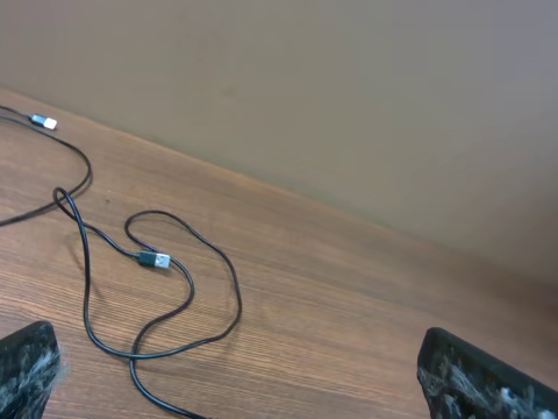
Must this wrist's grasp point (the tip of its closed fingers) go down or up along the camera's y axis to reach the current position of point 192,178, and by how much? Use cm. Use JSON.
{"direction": "up", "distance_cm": 7.9}

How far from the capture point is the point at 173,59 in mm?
545

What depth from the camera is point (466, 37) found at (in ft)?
1.93

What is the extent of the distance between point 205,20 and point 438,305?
0.53 meters

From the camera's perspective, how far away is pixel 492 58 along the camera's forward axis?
0.61 m

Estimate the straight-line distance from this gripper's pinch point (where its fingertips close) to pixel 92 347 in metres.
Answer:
0.22

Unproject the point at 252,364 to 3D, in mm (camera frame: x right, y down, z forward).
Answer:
(-23, 131, 317)

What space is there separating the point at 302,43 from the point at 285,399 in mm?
473

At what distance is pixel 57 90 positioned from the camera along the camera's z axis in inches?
21.35

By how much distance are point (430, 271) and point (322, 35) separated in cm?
41.3

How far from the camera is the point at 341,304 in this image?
0.45m

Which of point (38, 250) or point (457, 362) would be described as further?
point (38, 250)

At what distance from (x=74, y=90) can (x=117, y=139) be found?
4.06 inches

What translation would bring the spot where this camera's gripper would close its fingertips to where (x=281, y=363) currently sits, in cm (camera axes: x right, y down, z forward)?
(1.2, 10.2, 23.8)

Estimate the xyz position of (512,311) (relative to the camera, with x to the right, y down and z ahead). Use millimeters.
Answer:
(386, 170, 661)

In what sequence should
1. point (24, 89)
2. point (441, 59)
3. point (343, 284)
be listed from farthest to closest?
point (441, 59), point (24, 89), point (343, 284)

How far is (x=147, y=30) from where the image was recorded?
1.709 ft

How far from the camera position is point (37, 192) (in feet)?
1.21

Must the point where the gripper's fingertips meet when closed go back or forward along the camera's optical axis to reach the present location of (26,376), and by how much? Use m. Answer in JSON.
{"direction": "back", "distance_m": 0.018}

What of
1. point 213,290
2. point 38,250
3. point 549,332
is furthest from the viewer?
point 549,332

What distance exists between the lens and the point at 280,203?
2.005 ft

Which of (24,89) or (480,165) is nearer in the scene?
(24,89)

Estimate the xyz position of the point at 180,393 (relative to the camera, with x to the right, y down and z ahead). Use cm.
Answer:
(-7.1, 13.3, 26.5)

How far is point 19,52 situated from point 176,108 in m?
0.24

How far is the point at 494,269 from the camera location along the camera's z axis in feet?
2.62

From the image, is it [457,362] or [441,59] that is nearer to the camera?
[457,362]

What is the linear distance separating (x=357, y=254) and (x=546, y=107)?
408 millimetres
